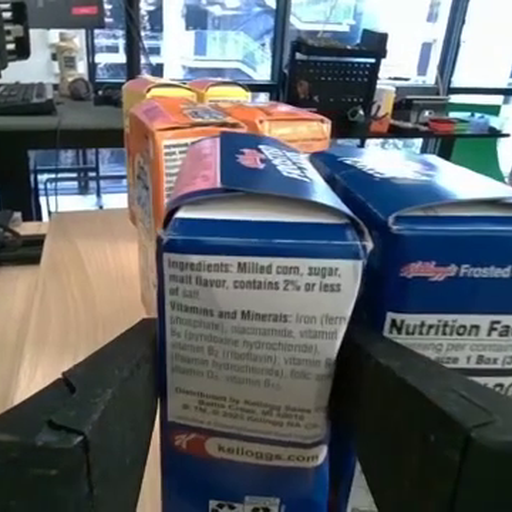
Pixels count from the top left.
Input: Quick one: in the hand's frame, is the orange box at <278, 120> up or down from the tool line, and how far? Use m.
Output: up 0.038
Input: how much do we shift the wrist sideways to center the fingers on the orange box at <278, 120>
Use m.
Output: right 0.024
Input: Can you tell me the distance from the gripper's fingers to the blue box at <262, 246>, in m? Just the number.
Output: 0.036
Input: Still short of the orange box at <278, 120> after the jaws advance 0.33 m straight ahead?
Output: no
